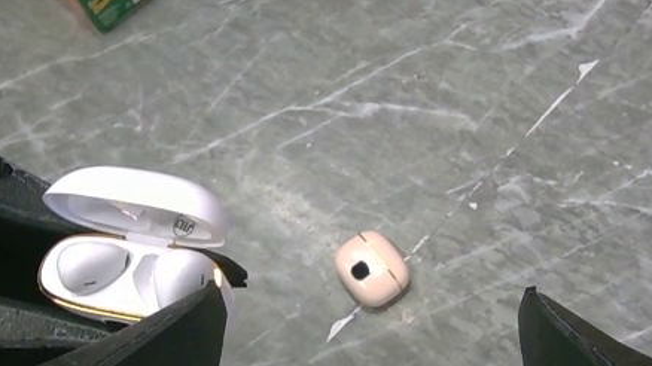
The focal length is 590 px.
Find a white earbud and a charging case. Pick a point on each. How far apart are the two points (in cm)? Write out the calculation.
White earbud: at (88, 265), depth ≈ 16.5 cm
Charging case: at (148, 212), depth ≈ 16.0 cm
Difference in the image plane ≈ 2.4 cm
Depth difference = 16.5 − 16.0 = 0.5 cm
Total distance = √(difference in the image plane² + depth difference²) = √(2.4² + 0.5²) = 2.5 cm
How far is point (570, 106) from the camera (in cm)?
48.6
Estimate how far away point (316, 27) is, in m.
0.52
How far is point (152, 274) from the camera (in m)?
0.17
